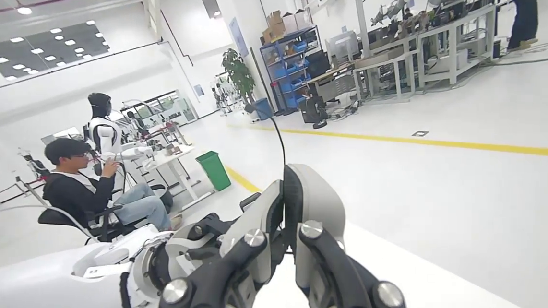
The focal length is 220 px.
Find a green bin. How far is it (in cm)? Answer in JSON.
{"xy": [214, 170], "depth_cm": 262.4}
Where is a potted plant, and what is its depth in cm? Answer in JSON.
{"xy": [237, 71], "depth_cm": 506.9}
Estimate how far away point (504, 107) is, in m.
2.08
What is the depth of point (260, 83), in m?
5.06
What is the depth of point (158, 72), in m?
5.80
